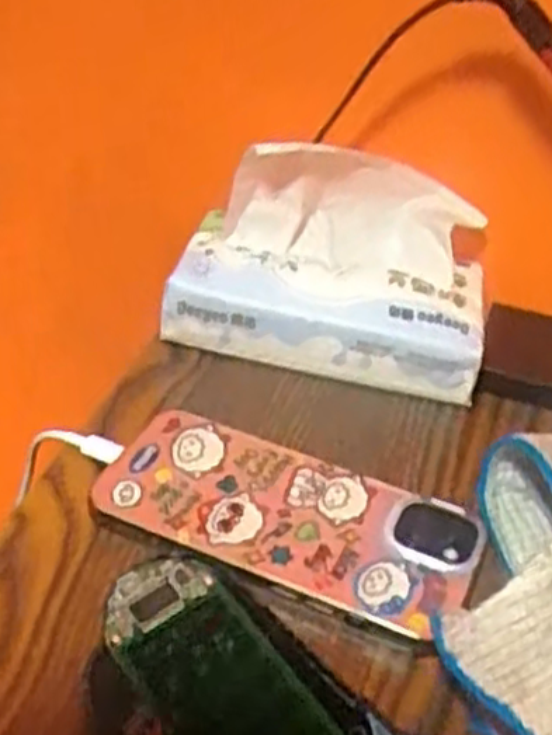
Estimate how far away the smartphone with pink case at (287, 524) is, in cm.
37.1
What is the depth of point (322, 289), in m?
0.427
